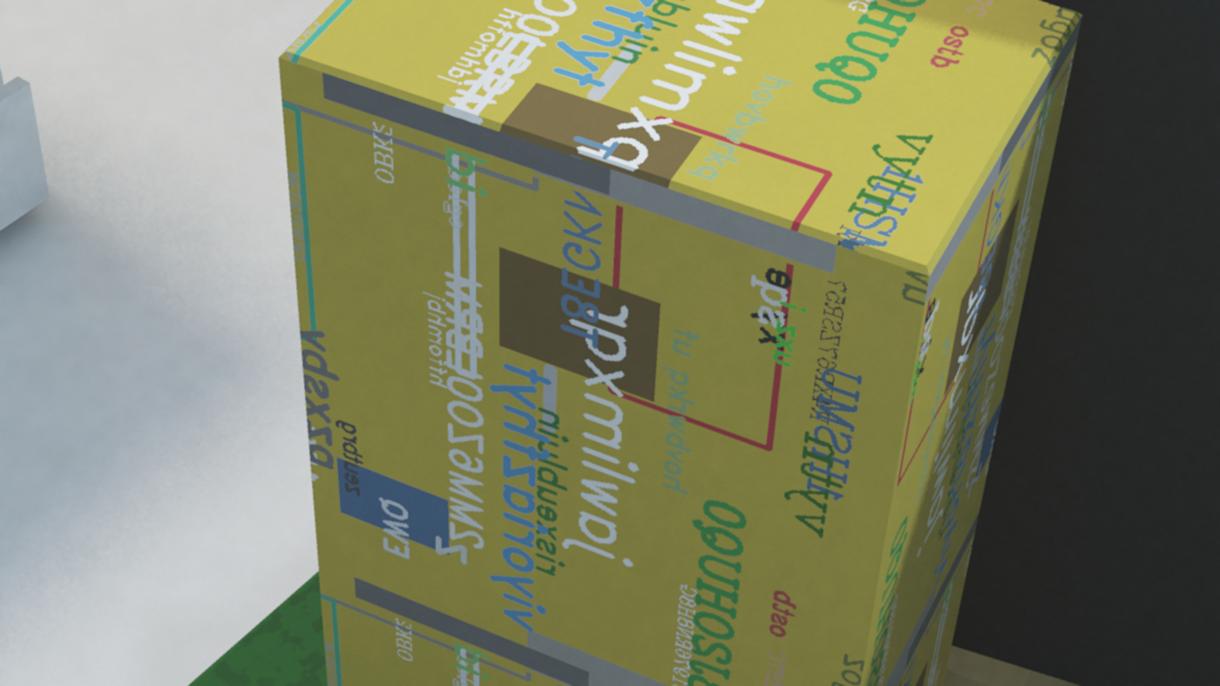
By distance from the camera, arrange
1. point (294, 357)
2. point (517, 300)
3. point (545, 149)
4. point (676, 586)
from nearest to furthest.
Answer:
point (545, 149)
point (517, 300)
point (676, 586)
point (294, 357)

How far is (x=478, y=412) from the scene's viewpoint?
0.352 metres

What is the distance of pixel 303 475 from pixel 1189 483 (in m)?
1.184

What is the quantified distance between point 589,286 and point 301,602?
0.535 ft

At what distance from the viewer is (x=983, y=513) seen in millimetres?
437

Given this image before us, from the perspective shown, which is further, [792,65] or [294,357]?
[294,357]

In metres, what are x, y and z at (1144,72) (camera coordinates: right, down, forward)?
(0.080, -0.041, 0.363)

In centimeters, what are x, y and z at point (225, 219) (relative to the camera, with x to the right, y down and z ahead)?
(-27.7, -8.9, 173.5)

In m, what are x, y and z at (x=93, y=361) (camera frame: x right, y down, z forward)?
(-0.348, 0.013, 1.627)

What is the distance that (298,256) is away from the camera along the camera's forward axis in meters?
0.348

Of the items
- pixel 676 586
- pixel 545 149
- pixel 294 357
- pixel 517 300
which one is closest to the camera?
pixel 545 149

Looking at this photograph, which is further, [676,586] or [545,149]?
[676,586]

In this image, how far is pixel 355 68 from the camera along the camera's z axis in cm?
32.1

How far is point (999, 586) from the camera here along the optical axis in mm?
448

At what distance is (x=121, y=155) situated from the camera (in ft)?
5.851

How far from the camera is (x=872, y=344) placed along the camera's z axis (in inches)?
12.13

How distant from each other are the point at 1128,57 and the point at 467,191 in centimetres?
10.7

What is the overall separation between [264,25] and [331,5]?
1.603 metres

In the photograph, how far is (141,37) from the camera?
1.887 m

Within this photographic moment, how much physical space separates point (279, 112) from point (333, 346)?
149.3 centimetres

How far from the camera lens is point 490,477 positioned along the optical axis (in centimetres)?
36.1

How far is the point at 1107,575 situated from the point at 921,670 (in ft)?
0.158

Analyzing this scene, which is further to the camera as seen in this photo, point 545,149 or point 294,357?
point 294,357
